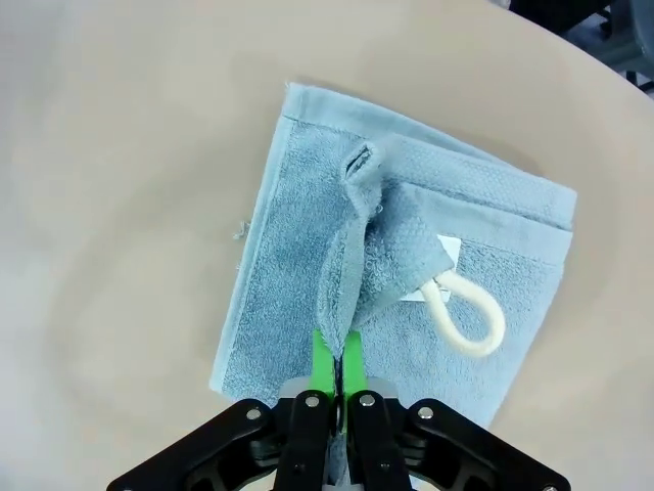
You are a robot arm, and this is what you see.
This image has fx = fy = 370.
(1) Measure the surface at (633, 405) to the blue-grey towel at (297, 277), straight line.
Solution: 329 mm.
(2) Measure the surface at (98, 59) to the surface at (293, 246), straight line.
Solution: 165 mm.
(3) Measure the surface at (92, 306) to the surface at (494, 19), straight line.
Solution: 304 mm.
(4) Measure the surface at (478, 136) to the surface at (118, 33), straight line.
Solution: 218 mm.
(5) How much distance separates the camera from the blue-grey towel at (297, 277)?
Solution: 189 mm.
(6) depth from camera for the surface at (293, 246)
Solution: 186 mm.
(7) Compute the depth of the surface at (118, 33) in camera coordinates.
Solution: 165 mm.
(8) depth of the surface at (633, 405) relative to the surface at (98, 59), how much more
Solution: 70 mm.
